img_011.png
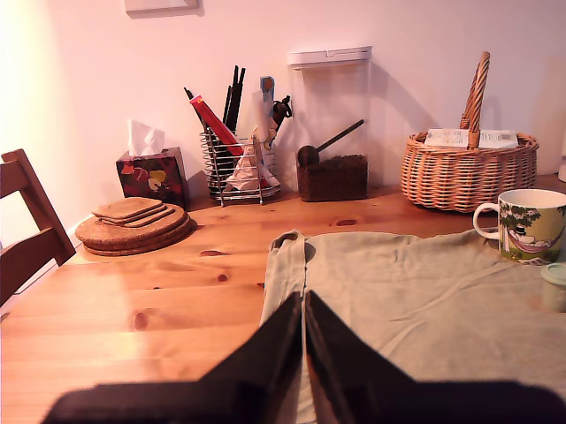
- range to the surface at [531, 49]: 77.1 centimeters
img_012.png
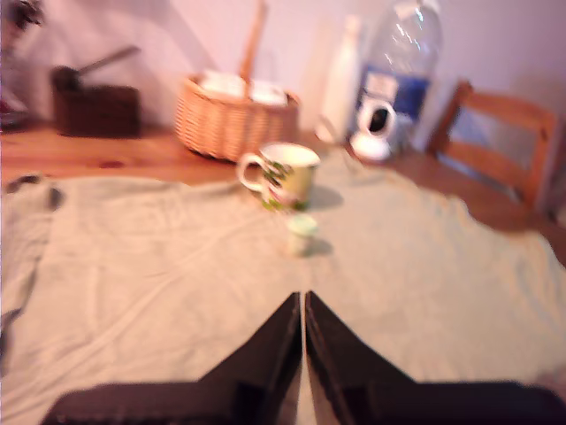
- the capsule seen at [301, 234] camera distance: 45.5 centimeters
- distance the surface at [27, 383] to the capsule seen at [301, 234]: 28.2 centimeters
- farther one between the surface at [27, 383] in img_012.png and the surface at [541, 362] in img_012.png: The surface at [541, 362] in img_012.png
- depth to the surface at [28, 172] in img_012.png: 54.6 centimeters
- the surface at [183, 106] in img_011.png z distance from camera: 84.6 centimeters
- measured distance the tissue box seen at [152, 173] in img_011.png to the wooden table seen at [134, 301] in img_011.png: 34.2 centimeters
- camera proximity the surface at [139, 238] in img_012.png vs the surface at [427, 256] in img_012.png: The surface at [139, 238] in img_012.png
